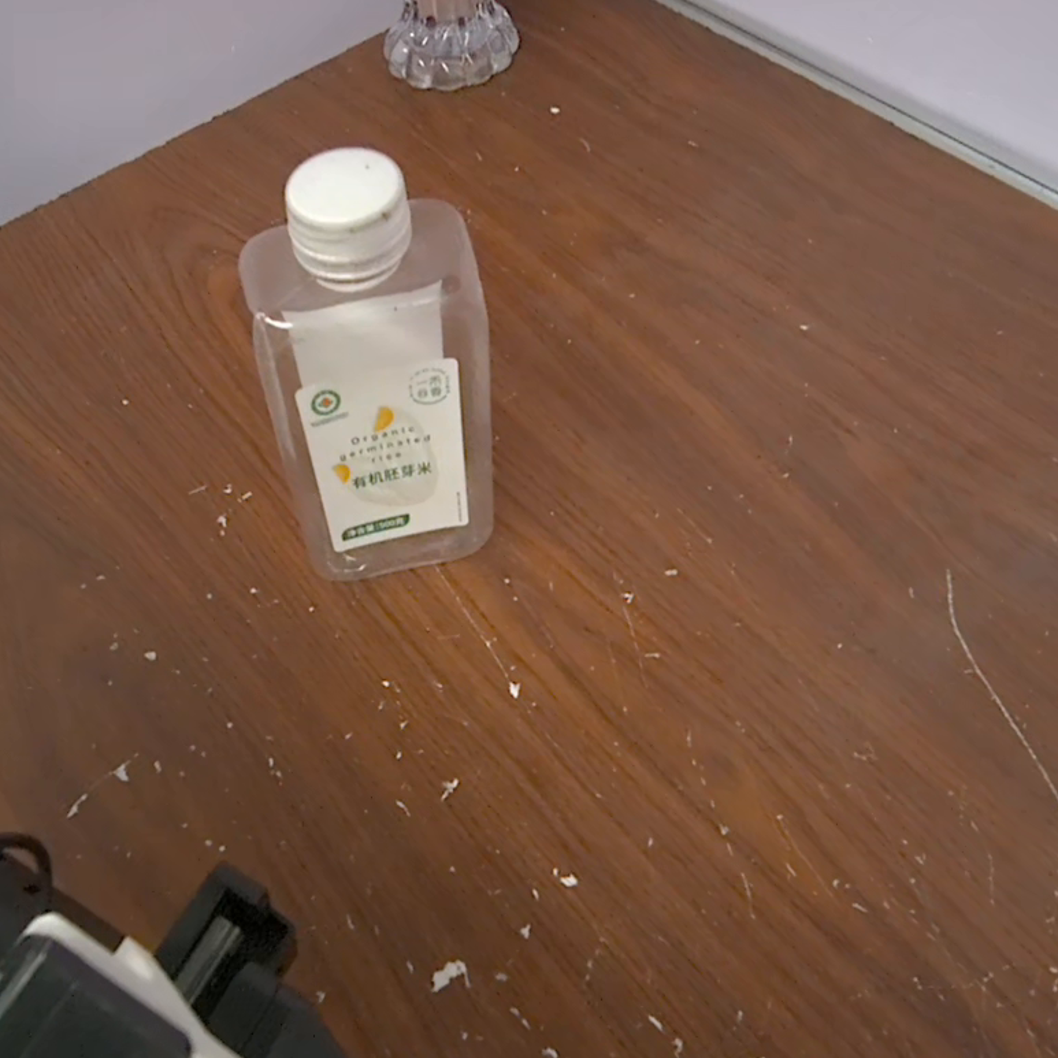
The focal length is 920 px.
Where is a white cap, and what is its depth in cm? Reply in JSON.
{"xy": [341, 197], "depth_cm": 29.7}
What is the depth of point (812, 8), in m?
0.588
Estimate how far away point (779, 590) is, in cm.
40.8
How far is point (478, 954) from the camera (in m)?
0.336
